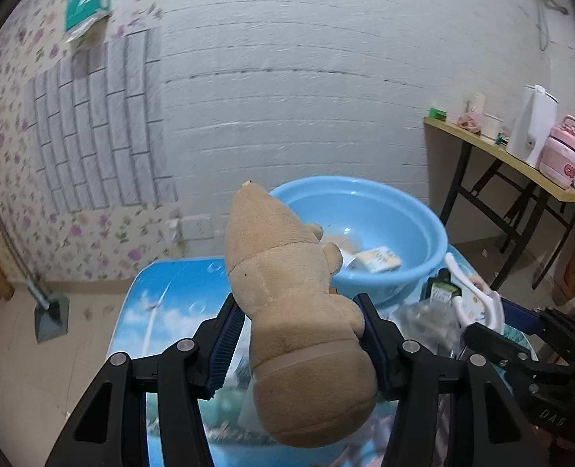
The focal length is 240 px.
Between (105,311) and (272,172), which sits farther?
(105,311)

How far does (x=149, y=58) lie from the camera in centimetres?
46.8

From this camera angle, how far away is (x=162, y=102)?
1.837 feet

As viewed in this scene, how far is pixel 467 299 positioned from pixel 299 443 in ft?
1.160

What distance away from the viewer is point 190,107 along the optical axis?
591 mm

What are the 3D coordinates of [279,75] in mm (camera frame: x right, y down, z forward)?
(-28, -449, 581)

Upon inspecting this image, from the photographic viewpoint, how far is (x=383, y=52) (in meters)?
0.558

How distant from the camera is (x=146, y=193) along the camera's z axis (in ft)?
2.345

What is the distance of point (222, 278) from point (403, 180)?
2.622 feet

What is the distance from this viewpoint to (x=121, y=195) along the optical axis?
0.695 metres

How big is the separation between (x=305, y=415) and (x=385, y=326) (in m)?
0.050

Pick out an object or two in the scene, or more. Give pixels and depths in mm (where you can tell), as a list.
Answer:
- blue basin [393,216]: 368 mm
- tan plush bear [291,315]: 82 mm
- wooden side table [511,158]
- dustpan [49,315]

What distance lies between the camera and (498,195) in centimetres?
97.0

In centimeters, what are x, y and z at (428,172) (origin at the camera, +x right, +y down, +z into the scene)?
(57.1, -25.2, 84.4)

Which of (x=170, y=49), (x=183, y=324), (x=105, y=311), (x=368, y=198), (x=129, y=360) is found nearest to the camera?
(x=129, y=360)

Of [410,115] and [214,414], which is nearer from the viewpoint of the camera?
[214,414]

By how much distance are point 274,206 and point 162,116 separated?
2.268ft

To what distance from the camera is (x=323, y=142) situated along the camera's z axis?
72.6 centimetres
